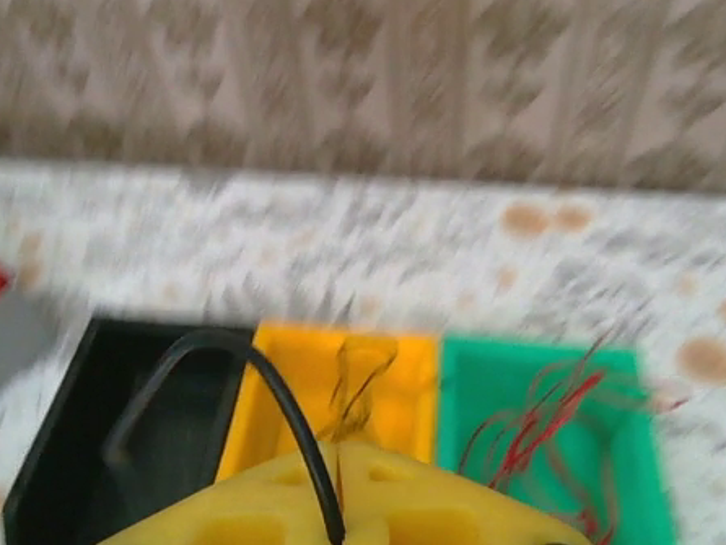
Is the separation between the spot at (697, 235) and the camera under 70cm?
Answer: yes
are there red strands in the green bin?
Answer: Yes, a loose bunch of thin red strands is in the green bin.
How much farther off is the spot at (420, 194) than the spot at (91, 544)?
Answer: 18.2cm
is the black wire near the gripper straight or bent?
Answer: bent over in a curve
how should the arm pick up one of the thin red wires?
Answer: pinch one strand gently, lift slowly to avoid tangles
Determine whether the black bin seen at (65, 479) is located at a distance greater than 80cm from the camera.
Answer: no
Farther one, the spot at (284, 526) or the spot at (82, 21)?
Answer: the spot at (82, 21)
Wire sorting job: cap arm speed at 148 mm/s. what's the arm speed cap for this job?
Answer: 148 mm/s
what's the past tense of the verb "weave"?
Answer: The usual past tense of "weave" is "wove".
